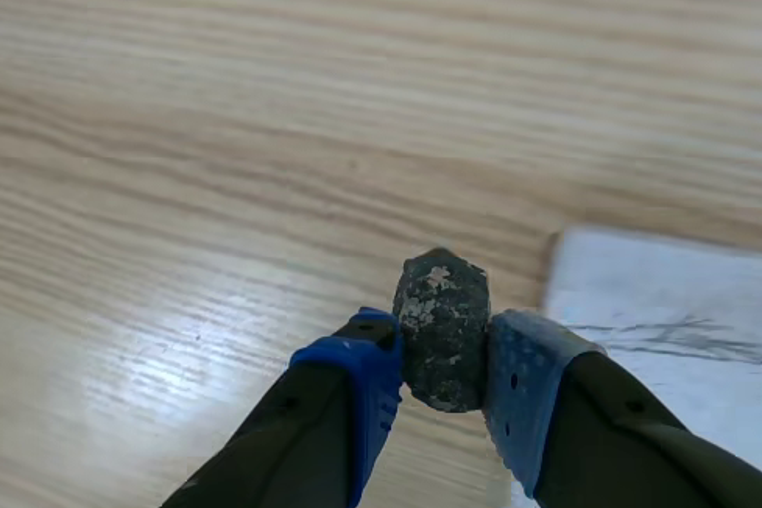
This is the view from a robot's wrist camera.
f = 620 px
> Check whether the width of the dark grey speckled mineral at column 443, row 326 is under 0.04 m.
yes
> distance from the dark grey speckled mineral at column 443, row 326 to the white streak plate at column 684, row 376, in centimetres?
5.5 cm
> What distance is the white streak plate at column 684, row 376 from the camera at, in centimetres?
13.6 cm
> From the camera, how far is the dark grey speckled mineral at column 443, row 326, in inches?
5.4 in
